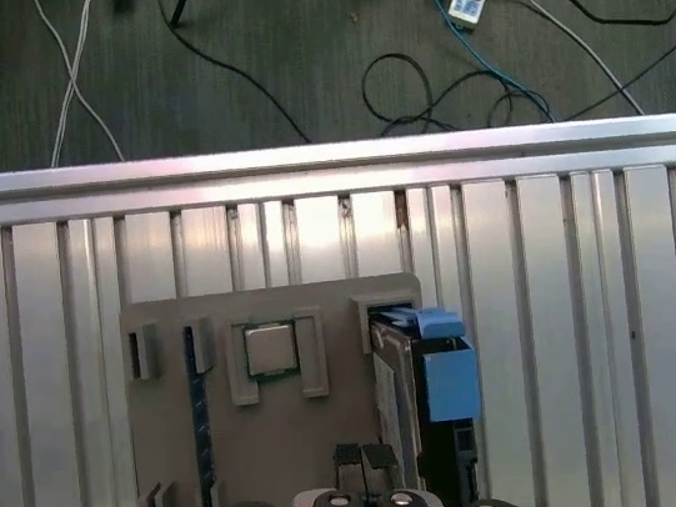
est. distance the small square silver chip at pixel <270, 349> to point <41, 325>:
16.5cm
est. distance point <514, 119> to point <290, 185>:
102.8cm
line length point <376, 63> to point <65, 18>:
76.6cm
